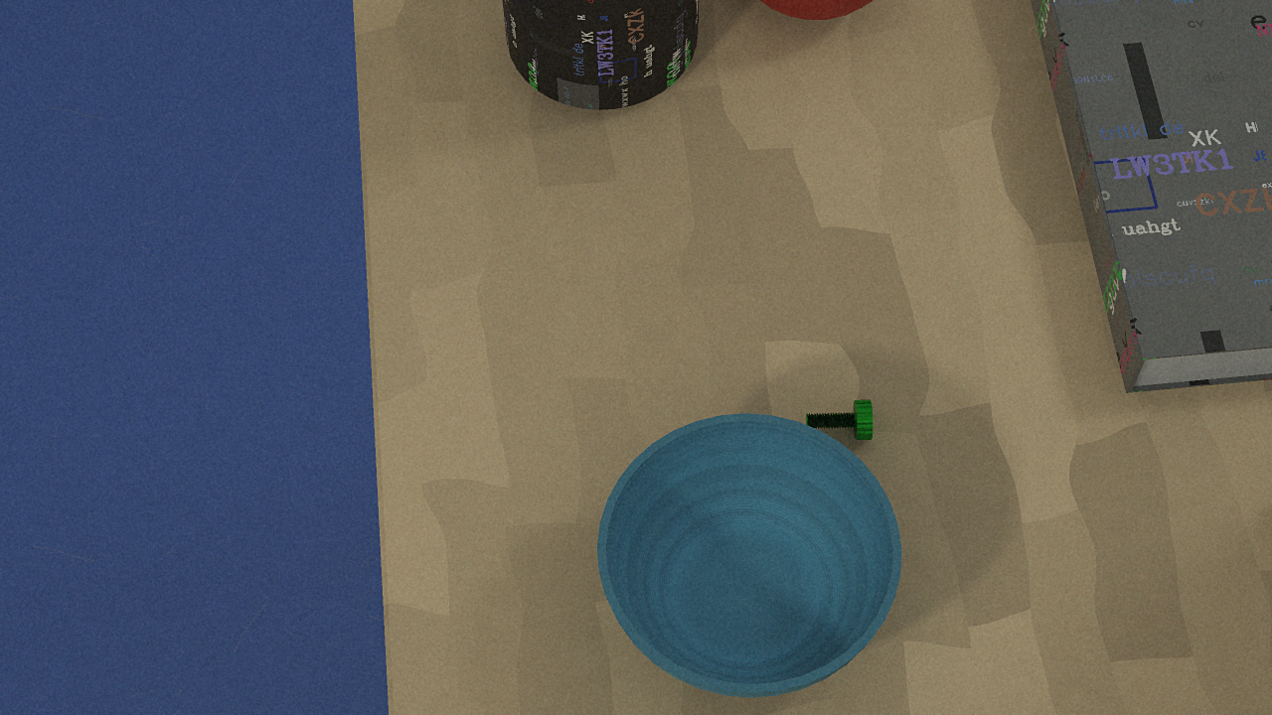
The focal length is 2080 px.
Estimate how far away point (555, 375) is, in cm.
76.7
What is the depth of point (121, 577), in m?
1.430
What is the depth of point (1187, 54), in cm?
80.3
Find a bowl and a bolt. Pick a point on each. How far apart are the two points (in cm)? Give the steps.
Bowl: at (749, 554), depth: about 72.7 cm
Bolt: at (848, 420), depth: about 74.6 cm
Offset in the image plane: about 5.9 cm
Depth offset = 74.6 - 72.7 = 1.9 cm
Distance = sqrt(offset in the image plane^2 + depth offset^2) = sqrt(5.9^2 + 1.9^2) = 6.2 cm
